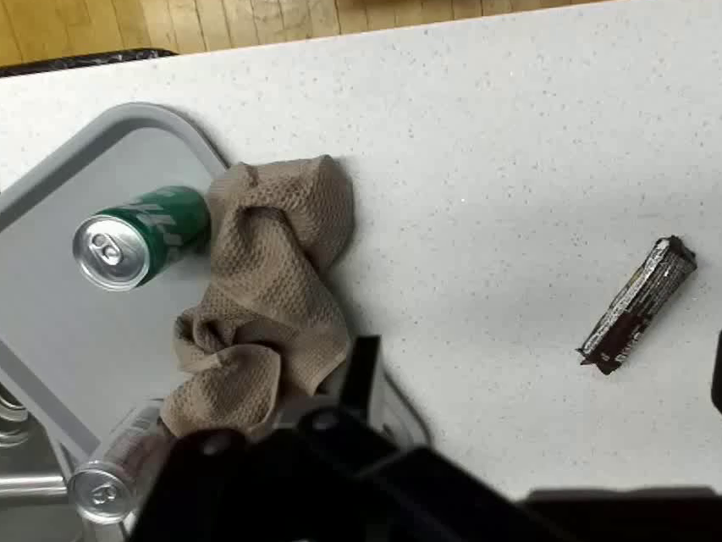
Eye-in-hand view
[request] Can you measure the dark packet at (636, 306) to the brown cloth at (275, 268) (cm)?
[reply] Close to 28.4 centimeters.
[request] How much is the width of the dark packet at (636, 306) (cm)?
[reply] It's about 3.5 centimeters across.
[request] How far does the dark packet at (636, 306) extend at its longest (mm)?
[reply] My estimate is 123 millimeters.
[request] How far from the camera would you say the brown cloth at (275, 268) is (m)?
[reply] I'd estimate 0.462 meters.
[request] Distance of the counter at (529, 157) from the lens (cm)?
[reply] Its depth is about 48.3 centimeters.
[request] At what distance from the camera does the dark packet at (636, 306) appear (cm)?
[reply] It's about 49.4 centimeters away.
